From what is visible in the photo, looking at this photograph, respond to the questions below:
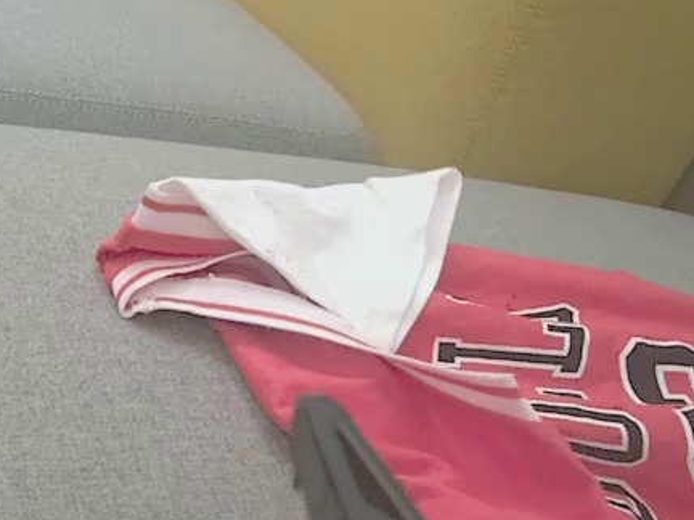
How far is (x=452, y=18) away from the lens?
77.0 cm

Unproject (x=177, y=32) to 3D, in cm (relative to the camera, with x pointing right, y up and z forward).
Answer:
(-16.0, 21.9, 74.7)

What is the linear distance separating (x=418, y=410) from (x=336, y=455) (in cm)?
18.5

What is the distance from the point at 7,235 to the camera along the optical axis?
0.315 metres

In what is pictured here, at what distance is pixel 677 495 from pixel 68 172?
297 millimetres

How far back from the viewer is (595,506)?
0.245 meters

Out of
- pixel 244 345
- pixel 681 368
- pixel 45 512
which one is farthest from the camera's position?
pixel 681 368

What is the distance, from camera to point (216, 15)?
33.54 inches

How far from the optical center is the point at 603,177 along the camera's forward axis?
843 mm

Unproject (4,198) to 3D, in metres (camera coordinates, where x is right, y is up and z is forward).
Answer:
(-0.157, 0.030, 0.343)

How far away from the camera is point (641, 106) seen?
0.811 meters

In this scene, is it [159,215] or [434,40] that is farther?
[434,40]

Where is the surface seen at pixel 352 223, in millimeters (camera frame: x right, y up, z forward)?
(1, 16, 364)

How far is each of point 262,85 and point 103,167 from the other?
1.144 feet

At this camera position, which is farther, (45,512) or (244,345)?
(244,345)

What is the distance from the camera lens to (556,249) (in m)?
0.511

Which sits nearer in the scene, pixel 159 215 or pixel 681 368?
pixel 159 215

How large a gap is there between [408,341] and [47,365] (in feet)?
0.473

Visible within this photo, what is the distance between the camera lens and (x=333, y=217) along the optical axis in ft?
1.171

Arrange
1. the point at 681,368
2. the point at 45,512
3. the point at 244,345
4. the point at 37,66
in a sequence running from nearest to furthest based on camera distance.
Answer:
the point at 45,512 < the point at 244,345 < the point at 681,368 < the point at 37,66

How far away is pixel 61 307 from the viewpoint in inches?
11.26

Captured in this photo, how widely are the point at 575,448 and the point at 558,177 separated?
0.547 meters
